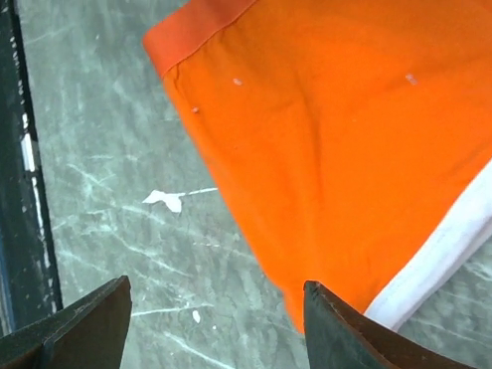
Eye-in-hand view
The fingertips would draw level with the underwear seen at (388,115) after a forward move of 101 mm.
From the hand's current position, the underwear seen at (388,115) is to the right.
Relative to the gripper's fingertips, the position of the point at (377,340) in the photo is lower.
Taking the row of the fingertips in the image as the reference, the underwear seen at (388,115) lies above it.
